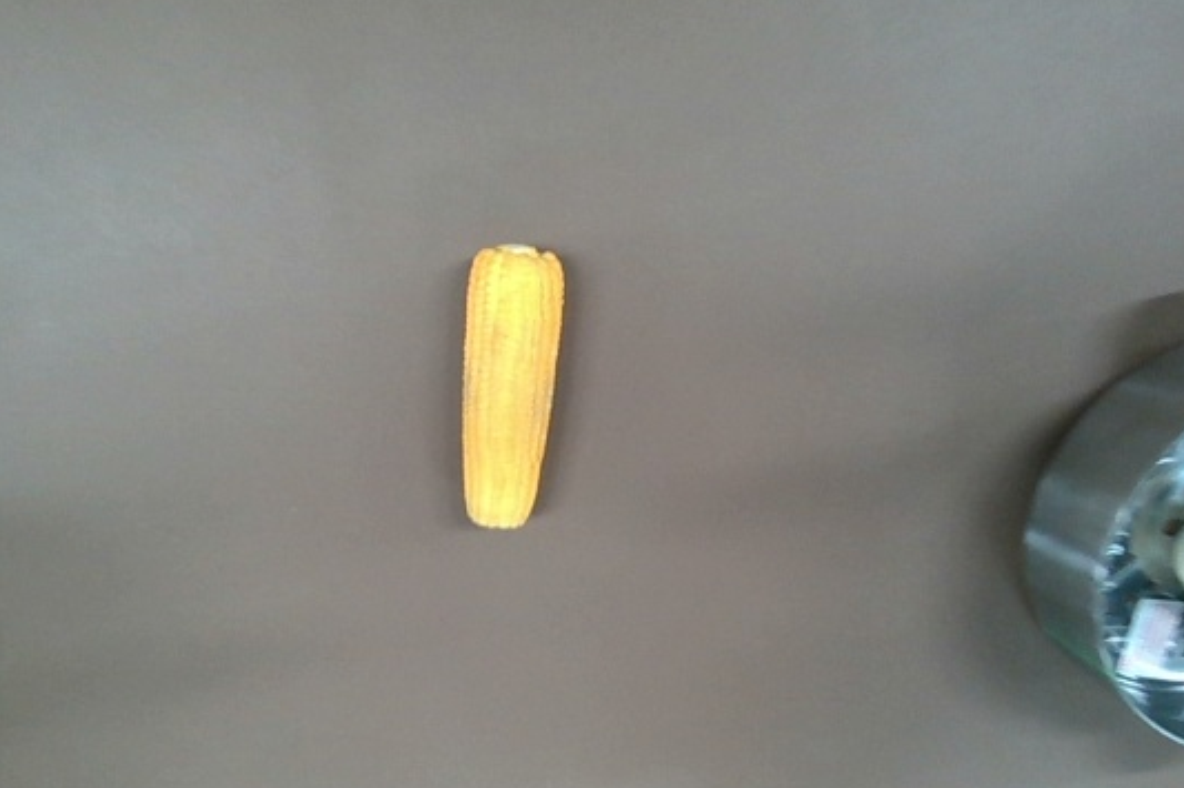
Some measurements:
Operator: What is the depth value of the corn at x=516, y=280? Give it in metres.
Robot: 0.441 metres
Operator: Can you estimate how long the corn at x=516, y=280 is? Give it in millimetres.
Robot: 156 millimetres
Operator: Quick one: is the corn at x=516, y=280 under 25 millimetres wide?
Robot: no
